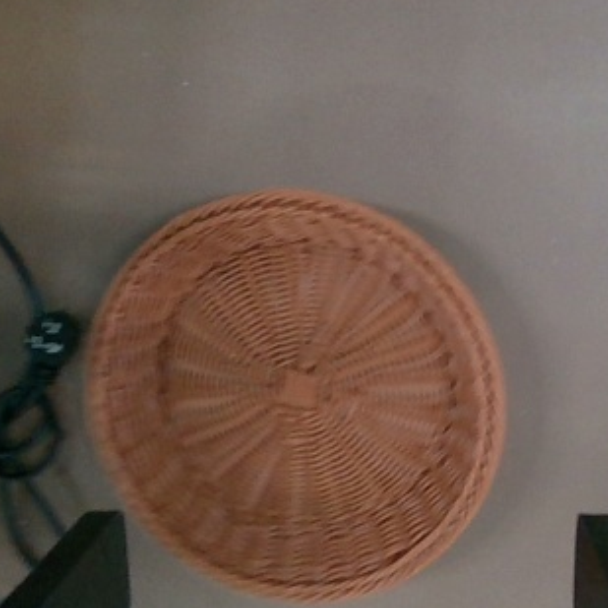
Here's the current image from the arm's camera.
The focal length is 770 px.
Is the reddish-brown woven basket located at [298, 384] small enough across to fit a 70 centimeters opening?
yes
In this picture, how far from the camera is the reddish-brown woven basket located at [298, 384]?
55.6 centimeters
